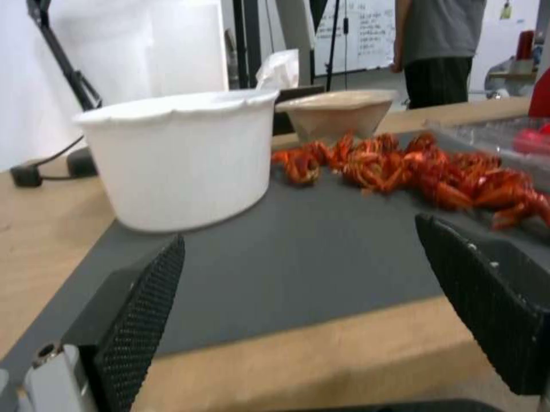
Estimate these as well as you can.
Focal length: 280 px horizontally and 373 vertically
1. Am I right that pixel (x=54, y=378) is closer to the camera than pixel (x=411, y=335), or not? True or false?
True
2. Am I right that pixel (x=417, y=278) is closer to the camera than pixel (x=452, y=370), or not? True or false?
False
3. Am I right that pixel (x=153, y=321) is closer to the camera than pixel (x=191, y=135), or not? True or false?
True
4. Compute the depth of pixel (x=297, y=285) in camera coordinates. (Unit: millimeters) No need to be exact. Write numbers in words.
One hundred ninety-nine millimetres
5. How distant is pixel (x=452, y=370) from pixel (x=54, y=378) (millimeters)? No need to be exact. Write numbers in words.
One hundred seventy-five millimetres
